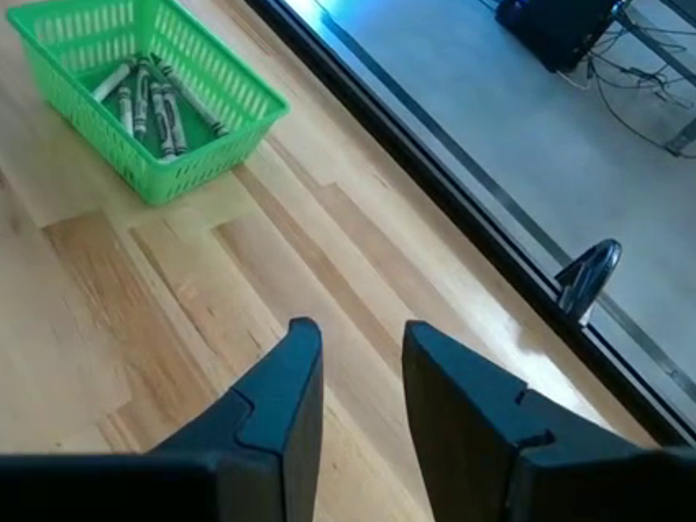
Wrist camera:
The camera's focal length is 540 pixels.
[request] To set a cup down right next to the green basket at x=86, y=30, which side of the image should it go on, right or left? Answer in JSON.
[reply] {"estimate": "left"}
[request] Pulling the crayon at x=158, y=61 toward the side edge of the photo it's farthest from: left or right? Answer in JSON.
[reply] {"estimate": "right"}
